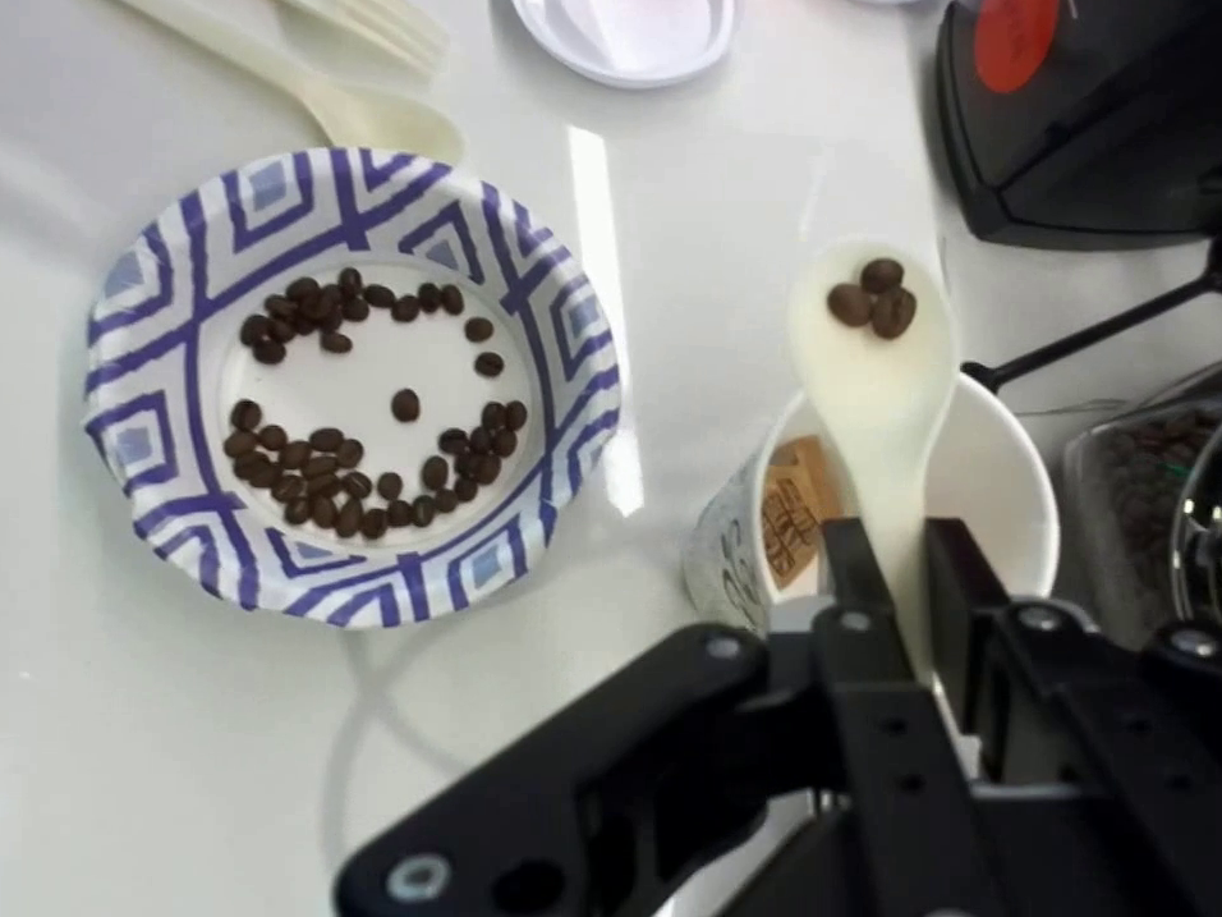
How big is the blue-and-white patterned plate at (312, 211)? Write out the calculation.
Real size ≈ 14.1 cm
Opposite edges: (352, 150), (352, 627)
Size in pixels = 627 − 150 = 477 px
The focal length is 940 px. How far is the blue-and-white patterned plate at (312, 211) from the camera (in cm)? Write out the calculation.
Depth = focal length × real size ÷ size in pixels = 940 × 14.1 ÷ 477 = 27.8 cm
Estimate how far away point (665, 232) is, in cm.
36.0
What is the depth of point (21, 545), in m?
0.28
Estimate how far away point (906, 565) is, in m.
0.17
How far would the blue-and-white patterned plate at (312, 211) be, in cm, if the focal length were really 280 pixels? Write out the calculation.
Depth = focal length × real size ÷ size in pixels = 280 × 14.1 ÷ 477 = 8.3 cm
